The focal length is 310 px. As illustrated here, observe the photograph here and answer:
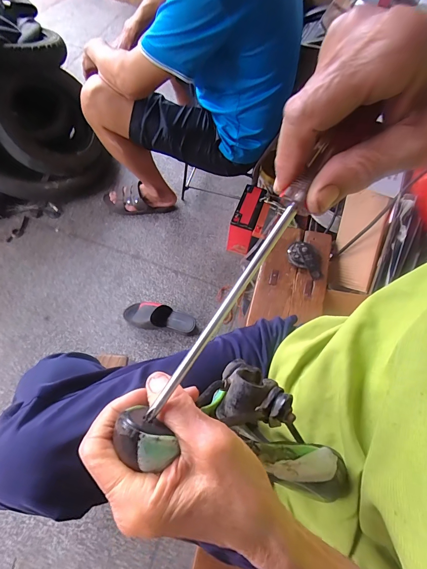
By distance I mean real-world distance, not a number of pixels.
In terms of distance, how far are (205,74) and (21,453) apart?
2.819 feet

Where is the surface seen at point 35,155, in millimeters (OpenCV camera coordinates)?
(-629, -455, 1105)

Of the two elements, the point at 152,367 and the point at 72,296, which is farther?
the point at 72,296

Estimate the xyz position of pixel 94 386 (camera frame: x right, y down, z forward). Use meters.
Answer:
(-0.123, 0.106, 0.323)

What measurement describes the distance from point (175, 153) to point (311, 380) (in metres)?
0.82

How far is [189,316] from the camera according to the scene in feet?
3.30

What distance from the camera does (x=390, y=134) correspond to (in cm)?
14.7

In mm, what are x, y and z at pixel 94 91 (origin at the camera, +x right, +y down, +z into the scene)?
(-304, -494, 800)

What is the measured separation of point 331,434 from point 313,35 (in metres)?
1.26

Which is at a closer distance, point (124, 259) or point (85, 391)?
point (85, 391)

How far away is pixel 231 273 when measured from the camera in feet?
3.79

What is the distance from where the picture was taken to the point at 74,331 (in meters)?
1.01

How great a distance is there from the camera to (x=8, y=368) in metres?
0.94

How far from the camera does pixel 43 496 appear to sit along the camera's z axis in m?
0.25

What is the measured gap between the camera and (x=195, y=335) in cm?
103.1

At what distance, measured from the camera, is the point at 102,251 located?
114.4 centimetres

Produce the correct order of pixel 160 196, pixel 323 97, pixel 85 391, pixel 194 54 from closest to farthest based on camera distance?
1. pixel 323 97
2. pixel 85 391
3. pixel 194 54
4. pixel 160 196

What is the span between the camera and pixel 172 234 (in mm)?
1206

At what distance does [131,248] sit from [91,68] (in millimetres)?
565

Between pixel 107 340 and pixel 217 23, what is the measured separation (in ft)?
2.85

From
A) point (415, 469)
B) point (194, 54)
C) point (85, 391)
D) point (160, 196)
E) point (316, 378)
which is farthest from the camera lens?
point (160, 196)

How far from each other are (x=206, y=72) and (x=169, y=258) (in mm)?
590

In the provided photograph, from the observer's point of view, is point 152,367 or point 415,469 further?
point 152,367
